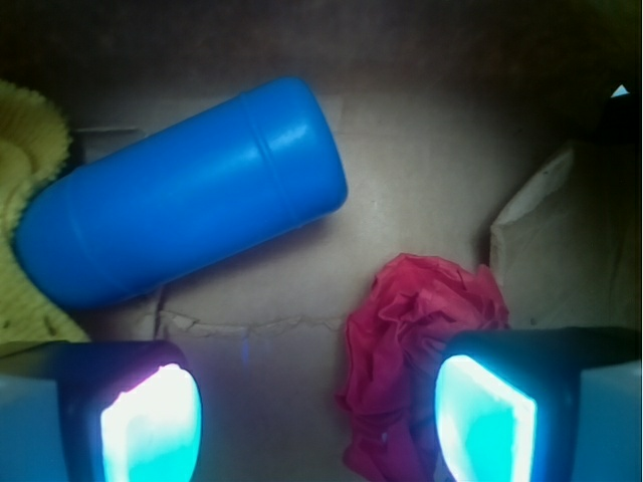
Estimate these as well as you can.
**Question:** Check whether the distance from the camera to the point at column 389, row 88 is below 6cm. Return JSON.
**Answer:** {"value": false}

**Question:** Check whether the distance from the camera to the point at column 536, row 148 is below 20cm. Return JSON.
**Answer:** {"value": true}

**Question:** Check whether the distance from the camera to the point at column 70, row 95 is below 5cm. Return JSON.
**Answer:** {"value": false}

